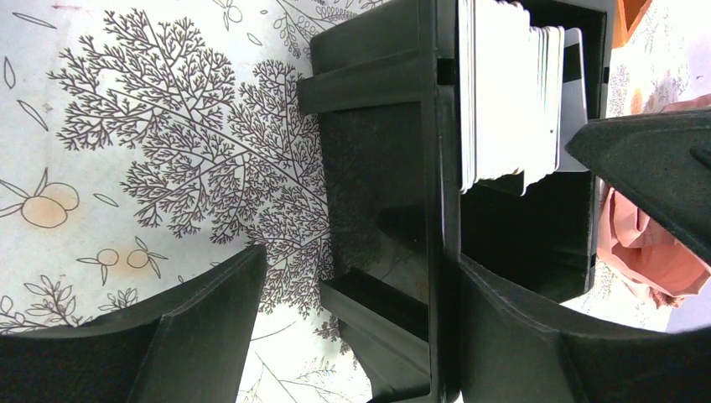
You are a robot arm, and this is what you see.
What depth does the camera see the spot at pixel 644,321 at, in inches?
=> 22 inches
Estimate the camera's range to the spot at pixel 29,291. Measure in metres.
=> 0.11 metres
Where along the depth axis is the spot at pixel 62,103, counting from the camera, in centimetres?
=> 11 centimetres
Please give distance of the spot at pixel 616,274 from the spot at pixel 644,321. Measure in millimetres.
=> 208 millimetres
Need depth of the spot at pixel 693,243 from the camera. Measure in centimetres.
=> 12 centimetres
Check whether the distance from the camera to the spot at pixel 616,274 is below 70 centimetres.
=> yes
